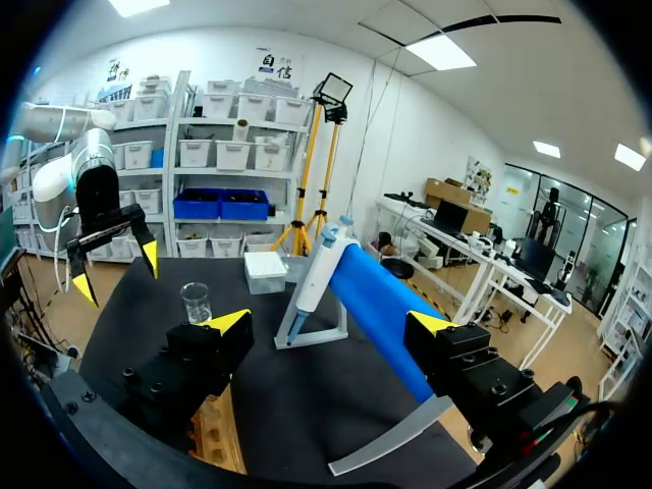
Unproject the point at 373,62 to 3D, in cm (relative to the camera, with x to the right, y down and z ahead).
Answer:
(55.0, -224.9, 202.9)

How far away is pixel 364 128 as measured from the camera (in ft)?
7.789

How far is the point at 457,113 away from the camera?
111.32 inches

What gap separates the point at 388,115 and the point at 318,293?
111.88 inches

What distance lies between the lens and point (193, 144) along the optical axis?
1352 mm

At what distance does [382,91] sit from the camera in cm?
224.7

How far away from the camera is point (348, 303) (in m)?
0.252

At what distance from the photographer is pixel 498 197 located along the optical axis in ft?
14.108

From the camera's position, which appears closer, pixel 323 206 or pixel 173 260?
pixel 173 260

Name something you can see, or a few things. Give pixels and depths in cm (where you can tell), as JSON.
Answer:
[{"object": "beaker", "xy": [196, 304]}, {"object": "white box", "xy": [267, 271], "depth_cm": 55.1}]

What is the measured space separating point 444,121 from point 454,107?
0.460 meters

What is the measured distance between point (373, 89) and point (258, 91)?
140.3 centimetres

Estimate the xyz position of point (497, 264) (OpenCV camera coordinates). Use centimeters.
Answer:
(120.7, 18.7, 120.0)

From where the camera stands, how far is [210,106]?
1.337 m

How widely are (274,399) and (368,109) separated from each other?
110.37 inches

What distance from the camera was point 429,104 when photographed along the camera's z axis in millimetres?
2569

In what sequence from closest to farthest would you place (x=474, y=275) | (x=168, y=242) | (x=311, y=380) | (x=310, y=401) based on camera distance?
(x=310, y=401), (x=311, y=380), (x=168, y=242), (x=474, y=275)
